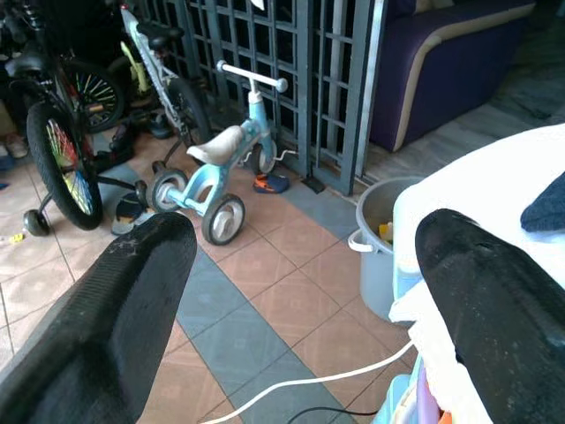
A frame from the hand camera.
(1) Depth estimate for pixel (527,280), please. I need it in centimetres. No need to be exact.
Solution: approx. 6 centimetres
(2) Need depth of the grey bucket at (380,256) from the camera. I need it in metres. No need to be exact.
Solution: approx. 0.81 metres
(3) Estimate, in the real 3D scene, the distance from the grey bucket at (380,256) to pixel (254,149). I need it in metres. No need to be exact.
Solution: approx. 0.75 metres
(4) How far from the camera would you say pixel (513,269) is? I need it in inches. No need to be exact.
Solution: approx. 3 inches
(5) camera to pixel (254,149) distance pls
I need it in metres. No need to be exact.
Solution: approx. 1.39 metres
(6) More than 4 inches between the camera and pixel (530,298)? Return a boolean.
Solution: false
